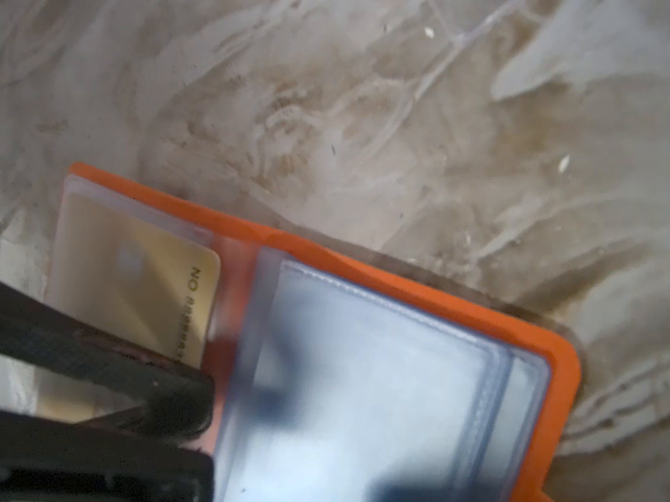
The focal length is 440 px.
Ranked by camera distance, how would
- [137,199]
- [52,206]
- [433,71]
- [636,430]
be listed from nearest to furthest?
1. [636,430]
2. [433,71]
3. [137,199]
4. [52,206]

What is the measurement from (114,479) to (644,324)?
3.85 inches

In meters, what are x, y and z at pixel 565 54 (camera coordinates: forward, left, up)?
(0.084, -0.045, 0.036)

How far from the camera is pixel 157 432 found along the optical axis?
0.346ft

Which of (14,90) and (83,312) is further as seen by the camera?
(14,90)

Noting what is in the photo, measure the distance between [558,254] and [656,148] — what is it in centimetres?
2.4

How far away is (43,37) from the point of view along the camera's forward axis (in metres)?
0.172

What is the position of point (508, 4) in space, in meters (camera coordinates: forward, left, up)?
(0.090, -0.036, 0.046)

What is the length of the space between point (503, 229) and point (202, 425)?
8.4 cm

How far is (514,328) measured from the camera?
0.275 feet

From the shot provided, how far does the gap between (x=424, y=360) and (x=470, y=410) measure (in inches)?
0.52

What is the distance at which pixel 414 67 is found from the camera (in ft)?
0.328

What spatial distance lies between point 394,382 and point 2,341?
0.080 m

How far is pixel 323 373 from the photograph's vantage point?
0.099 m

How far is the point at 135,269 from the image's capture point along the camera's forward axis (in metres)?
0.120

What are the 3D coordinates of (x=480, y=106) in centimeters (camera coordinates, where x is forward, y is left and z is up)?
(9.2, -3.1, 2.8)

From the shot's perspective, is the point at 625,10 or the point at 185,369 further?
the point at 185,369

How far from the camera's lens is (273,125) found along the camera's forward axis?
4.71 inches

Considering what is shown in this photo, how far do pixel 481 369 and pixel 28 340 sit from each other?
9.3 cm

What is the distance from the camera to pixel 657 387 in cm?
7.3

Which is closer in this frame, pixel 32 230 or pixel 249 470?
pixel 249 470

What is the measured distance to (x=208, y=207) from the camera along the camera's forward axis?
0.130 meters

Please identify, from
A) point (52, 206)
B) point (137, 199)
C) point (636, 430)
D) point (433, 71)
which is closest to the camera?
point (636, 430)
